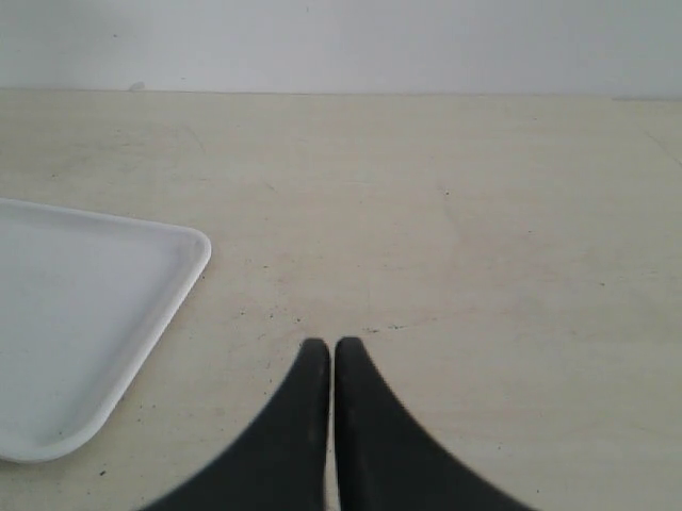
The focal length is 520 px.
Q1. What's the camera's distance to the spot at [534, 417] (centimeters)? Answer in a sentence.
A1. It's about 29.6 cm away.

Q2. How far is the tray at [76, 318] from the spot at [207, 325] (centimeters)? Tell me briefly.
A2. Looks like 8.7 cm.

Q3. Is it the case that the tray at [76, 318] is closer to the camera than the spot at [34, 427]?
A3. no

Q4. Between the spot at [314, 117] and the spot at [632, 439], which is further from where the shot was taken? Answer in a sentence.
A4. It would be the spot at [314, 117].

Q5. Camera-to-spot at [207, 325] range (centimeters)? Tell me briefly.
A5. Maybe 34.7 cm.

